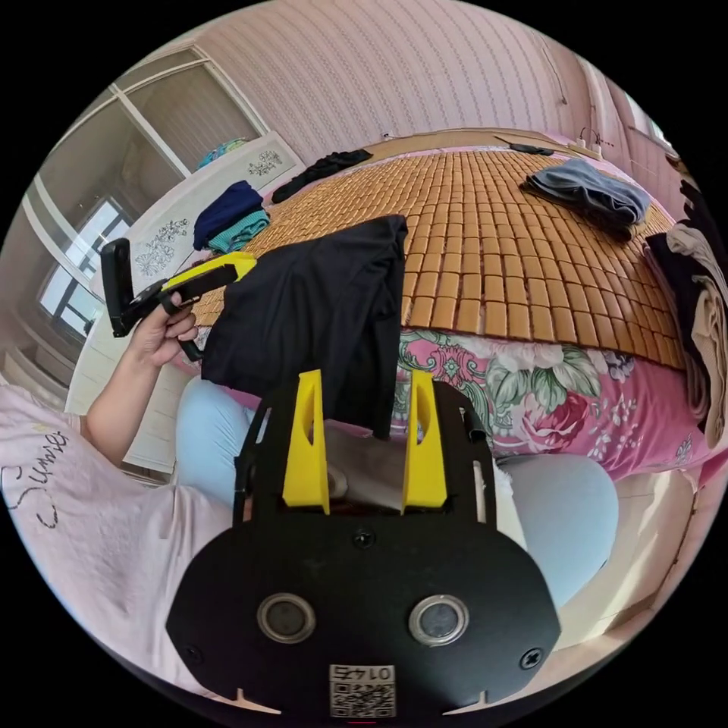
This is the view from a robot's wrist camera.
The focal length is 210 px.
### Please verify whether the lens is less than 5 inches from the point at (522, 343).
No

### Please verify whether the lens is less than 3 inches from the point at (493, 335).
No

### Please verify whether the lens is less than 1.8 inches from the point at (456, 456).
No

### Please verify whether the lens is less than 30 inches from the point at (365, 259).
Yes

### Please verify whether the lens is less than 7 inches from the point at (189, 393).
No

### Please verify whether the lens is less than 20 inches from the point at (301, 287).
Yes

